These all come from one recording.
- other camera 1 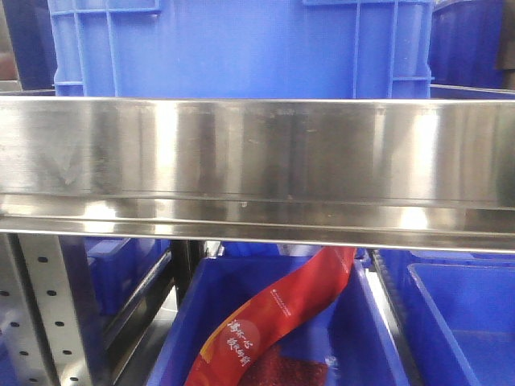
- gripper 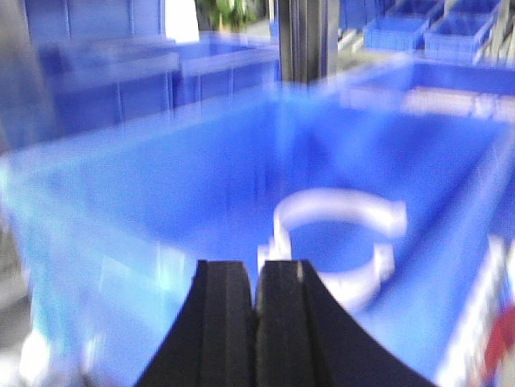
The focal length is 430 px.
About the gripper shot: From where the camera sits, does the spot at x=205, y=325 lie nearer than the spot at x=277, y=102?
yes
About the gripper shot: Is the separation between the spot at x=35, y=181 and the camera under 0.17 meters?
no
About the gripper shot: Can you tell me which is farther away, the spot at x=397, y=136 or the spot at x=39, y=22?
the spot at x=39, y=22
